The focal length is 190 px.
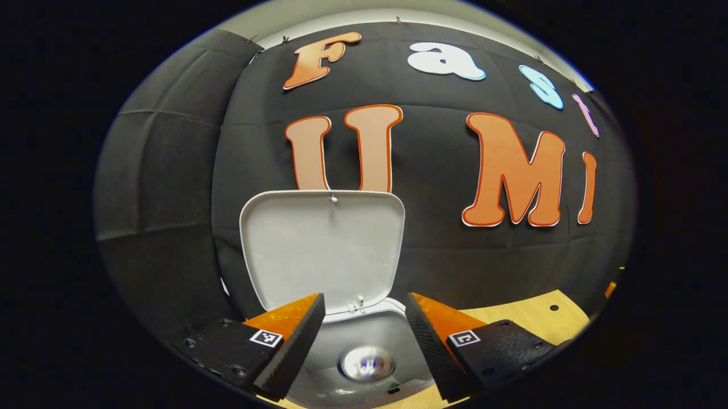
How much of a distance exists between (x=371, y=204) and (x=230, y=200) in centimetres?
53.0

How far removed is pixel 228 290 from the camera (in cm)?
49.3

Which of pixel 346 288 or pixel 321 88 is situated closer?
pixel 346 288

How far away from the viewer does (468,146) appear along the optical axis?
0.366m

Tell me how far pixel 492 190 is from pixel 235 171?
762mm

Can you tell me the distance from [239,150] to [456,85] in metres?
0.708

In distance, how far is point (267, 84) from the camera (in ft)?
1.583

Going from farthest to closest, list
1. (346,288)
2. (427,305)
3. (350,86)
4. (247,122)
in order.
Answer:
(247,122)
(350,86)
(346,288)
(427,305)

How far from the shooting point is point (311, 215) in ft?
0.634

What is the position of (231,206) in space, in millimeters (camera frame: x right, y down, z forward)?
(-445, -3, 493)

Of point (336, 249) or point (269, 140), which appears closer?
point (336, 249)

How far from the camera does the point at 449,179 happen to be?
0.398 meters

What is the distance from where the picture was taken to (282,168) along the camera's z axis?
0.508 metres

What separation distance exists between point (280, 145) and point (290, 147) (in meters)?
0.045

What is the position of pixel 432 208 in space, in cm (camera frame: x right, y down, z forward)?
(16.8, 0.4, 42.5)

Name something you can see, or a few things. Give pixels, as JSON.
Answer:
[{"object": "pop can", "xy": [367, 362]}, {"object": "white desktop bin", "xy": [392, 311]}]

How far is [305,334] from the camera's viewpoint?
0.079 m

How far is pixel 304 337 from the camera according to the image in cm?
7.6
